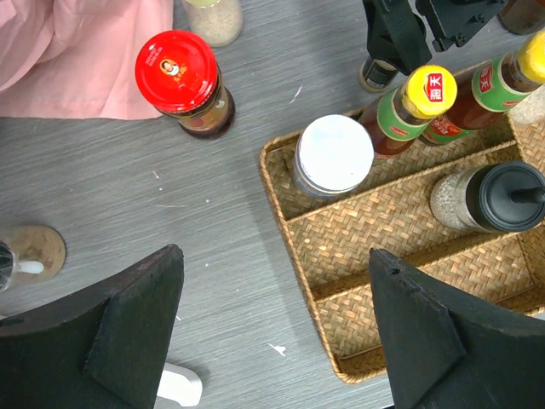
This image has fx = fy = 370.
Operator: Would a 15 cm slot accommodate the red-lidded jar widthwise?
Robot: yes
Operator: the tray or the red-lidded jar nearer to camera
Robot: the red-lidded jar
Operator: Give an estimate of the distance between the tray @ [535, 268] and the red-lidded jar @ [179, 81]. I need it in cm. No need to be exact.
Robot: 42 cm
